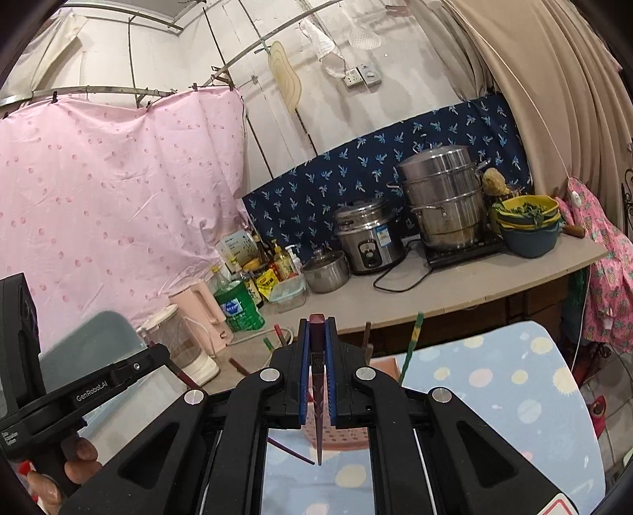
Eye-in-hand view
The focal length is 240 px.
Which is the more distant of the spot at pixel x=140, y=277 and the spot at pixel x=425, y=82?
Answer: the spot at pixel x=425, y=82
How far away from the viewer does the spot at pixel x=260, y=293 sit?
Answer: approximately 1106 mm
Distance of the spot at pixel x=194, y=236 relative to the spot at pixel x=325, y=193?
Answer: approximately 636 mm
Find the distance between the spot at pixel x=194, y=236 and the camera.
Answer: approximately 973 mm
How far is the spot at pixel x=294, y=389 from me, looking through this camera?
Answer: approximately 74 mm
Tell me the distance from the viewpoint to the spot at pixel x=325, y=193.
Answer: approximately 1138 mm
